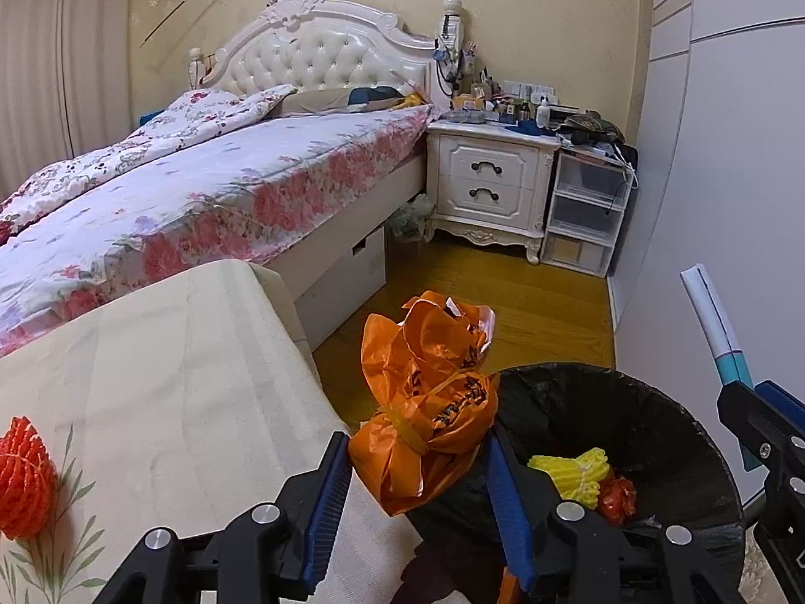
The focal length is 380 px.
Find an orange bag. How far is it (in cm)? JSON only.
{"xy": [423, 438], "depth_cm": 10.1}
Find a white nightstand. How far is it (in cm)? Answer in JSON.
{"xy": [488, 174], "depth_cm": 139.4}
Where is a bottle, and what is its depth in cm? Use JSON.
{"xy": [542, 119], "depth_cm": 130.7}
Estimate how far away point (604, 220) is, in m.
1.386
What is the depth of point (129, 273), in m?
0.439
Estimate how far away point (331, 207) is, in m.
0.907
